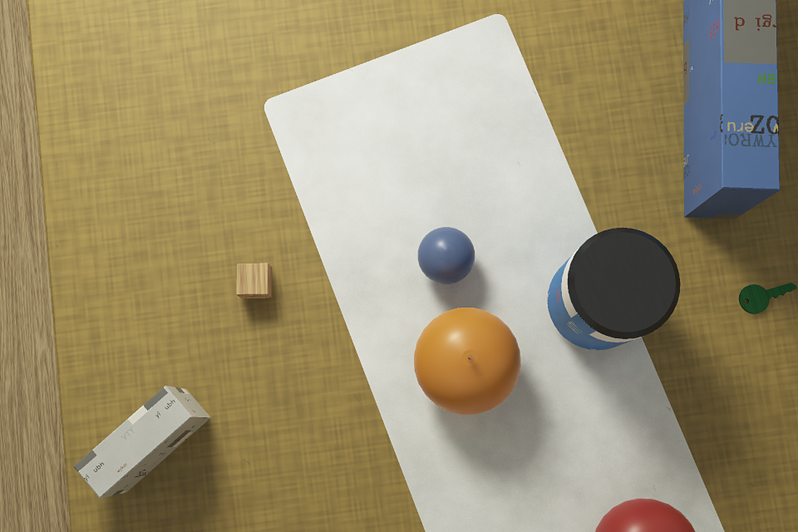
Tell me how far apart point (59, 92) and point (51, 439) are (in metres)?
0.75

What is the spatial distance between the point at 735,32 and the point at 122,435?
50.3 cm

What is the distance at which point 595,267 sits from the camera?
2.227 feet

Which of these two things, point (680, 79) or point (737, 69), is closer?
point (737, 69)

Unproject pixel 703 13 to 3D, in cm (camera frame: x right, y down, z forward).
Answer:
(22.4, -18.5, 76.0)

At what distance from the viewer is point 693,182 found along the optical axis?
0.77 metres

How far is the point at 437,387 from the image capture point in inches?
28.28

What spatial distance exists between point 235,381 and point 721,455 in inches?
14.44

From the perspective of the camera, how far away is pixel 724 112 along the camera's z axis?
70.6 centimetres

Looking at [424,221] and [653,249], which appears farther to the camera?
[424,221]

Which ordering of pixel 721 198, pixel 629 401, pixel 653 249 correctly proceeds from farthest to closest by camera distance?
1. pixel 629 401
2. pixel 721 198
3. pixel 653 249

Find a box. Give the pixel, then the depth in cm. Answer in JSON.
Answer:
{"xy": [142, 441], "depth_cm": 70.6}

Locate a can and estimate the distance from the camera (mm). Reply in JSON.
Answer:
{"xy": [613, 289], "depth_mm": 676}

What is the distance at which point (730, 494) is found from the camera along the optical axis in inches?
30.06

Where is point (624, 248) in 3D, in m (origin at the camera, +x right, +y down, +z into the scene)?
(0.148, -0.012, 0.681)

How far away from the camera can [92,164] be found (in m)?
0.81

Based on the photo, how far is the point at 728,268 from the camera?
789mm

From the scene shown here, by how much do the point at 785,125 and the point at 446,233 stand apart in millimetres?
284

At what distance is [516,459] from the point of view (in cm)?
76.9
